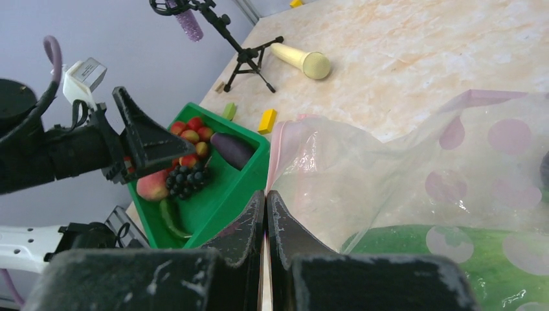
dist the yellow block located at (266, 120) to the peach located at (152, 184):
26.7cm
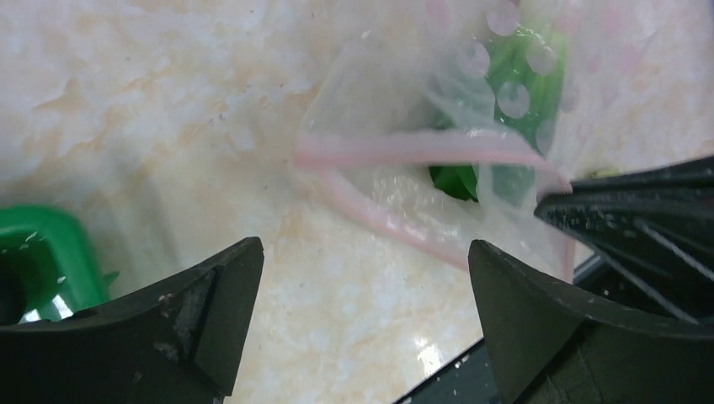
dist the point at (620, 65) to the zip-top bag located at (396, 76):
26.9cm
